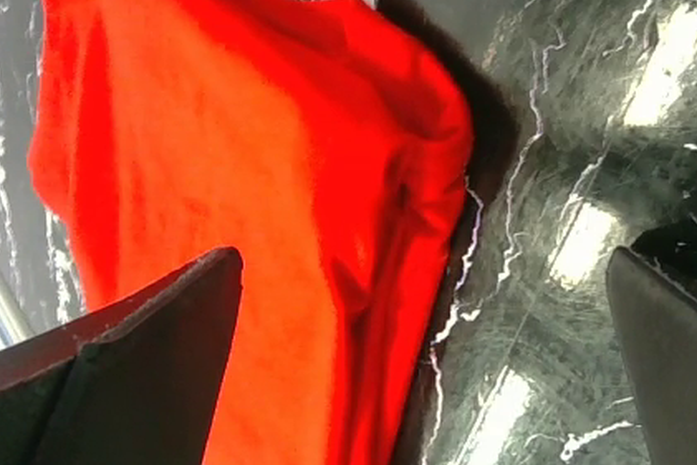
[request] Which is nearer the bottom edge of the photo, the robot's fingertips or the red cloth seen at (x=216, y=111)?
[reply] The robot's fingertips are closer to the bottom edge than the red cloth seen at (x=216, y=111).
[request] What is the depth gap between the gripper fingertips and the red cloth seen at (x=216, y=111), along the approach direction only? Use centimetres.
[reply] Something like 6.5 centimetres.
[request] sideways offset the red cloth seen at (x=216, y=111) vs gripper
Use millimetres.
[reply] I'd say 65 millimetres left.
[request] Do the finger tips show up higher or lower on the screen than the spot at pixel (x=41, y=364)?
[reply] The finger tips are higher in the 2D image.
